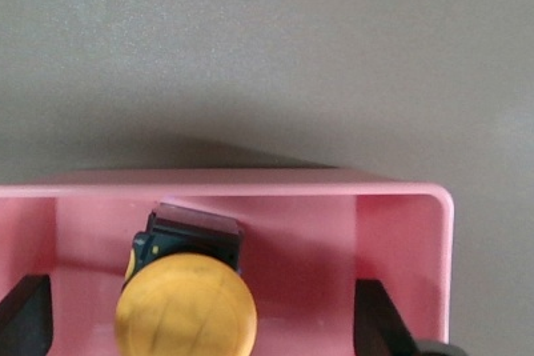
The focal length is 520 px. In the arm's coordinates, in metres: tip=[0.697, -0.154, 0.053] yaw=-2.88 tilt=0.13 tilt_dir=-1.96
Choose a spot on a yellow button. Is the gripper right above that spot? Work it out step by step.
Yellow button: pixel (187, 322)
Where the gripper would land: (207, 291)
Offset right in the picture ≈ -0.006 m
Offset up in the picture ≈ 0.002 m
Picture right, in the arm's axes = (cos(yaw), sin(yaw)) = (cos(-2.88), sin(-2.88)) = (-0.966, -0.259)
Picture up, in the arm's axes = (-sin(yaw), cos(yaw)) = (0.259, -0.966)
Move = offset right × picture right + offset up × picture up = -0.006 × (-0.966, -0.259) + 0.002 × (0.259, -0.966) = (0.006, 0.000) m
Goal = tip + move = (0.697, -0.154) + (0.006, 0.000) = (0.703, -0.154) m
Distance to move = √(0.006² + 0.000²) = 0.006 m
Lined up (within 0.02 m)? 0.006 < 0.02, so yes
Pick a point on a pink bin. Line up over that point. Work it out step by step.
Pink bin: pixel (200, 183)
Where the gripper would land: (207, 291)
Offset right in the picture ≈ -0.001 m
Offset up in the picture ≈ 0.033 m
Picture right, in the arm's axes = (cos(yaw), sin(yaw)) = (cos(-2.88), sin(-2.88)) = (-0.966, -0.259)
Picture up, in the arm's axes = (-sin(yaw), cos(yaw)) = (0.259, -0.966)
Move = offset right × picture right + offset up × picture up = -0.001 × (-0.966, -0.259) + 0.033 × (0.259, -0.966) = (0.010, -0.032) m
Goal = tip + move = (0.697, -0.154) + (0.010, -0.032) = (0.707, -0.186) m
Distance to move = √(0.010² + (-0.032)²) = 0.034 m
Already lined up (within 0.02 m)? 0.034 ≥ 0.02, so no
